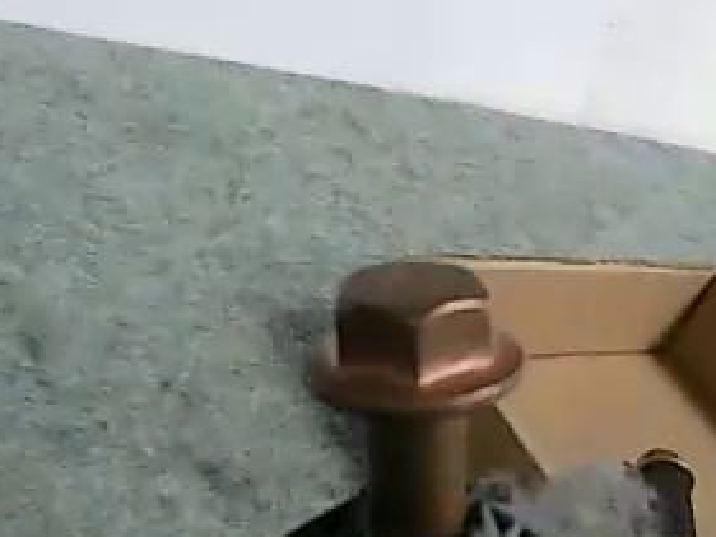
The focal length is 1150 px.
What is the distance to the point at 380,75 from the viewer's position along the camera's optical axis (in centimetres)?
53.1

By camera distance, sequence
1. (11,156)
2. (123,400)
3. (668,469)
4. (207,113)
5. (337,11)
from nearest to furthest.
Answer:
1. (123,400)
2. (668,469)
3. (11,156)
4. (207,113)
5. (337,11)

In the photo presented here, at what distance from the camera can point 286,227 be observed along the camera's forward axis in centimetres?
40.4

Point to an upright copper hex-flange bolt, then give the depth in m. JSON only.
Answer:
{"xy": [416, 367], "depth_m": 0.103}

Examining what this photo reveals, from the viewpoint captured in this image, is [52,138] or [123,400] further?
[52,138]

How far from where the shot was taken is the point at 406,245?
1.399 feet

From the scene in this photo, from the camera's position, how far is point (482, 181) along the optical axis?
498 millimetres

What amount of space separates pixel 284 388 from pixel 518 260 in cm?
8.7

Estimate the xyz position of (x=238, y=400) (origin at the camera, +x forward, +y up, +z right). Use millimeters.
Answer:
(316, -36, -33)

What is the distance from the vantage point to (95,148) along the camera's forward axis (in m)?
0.399

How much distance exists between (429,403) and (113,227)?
27.5cm

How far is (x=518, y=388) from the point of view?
0.371 m

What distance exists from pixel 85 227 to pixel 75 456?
101 millimetres

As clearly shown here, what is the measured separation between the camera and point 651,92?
1.981 feet

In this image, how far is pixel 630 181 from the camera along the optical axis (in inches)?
22.27

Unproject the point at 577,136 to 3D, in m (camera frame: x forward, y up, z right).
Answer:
(0.588, 0.067, 0.112)

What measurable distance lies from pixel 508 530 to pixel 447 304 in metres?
0.024

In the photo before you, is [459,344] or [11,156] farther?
[11,156]
